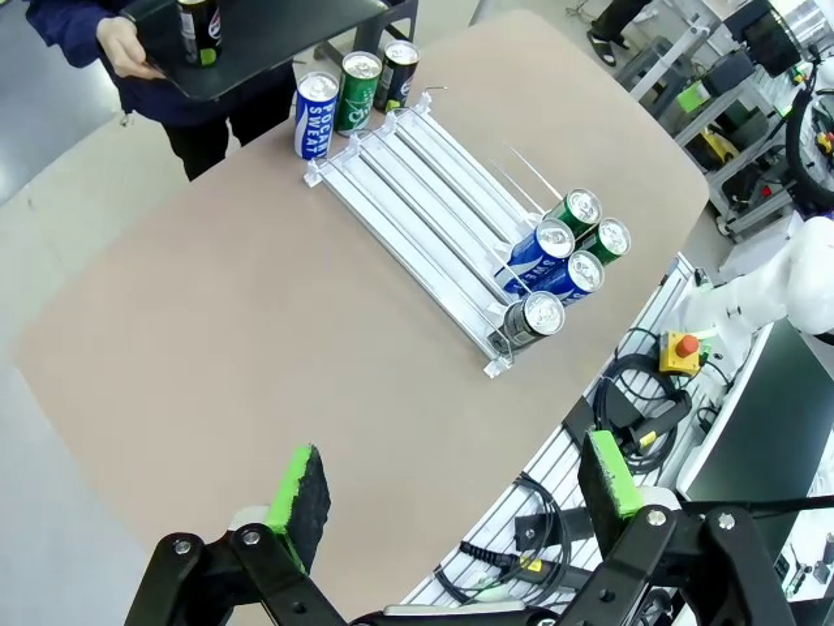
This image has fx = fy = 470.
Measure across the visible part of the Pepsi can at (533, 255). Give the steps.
Physical span ~ 5.0 cm
Endpoints: (521, 242), (548, 272)
Span in pixels = sqrt((548 - 521)**2 + (272 - 242)**2) = 40 px
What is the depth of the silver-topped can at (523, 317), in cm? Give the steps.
Physical span ~ 4.8 cm
Endpoints: (517, 303), (534, 341)
Span in pixels = sqrt((534 - 517)**2 + (341 - 303)**2) = 42 px
Depth = focal length * physical span / span in pixels = 470 * 4.8 / 42 = 53.7 cm
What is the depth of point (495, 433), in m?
0.604
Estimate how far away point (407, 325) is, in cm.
61.3
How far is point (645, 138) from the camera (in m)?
0.856
